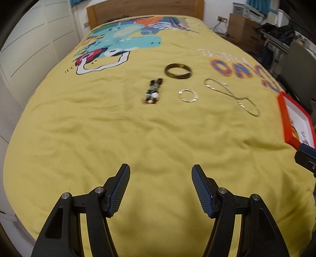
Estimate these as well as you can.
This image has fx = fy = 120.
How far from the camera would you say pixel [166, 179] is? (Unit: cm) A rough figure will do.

17 cm

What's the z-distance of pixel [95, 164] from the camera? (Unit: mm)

186 mm

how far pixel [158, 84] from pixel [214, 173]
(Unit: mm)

225 mm

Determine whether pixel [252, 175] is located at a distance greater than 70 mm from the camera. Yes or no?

yes

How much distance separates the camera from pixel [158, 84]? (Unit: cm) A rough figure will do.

27 cm

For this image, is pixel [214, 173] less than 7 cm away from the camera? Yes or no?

no

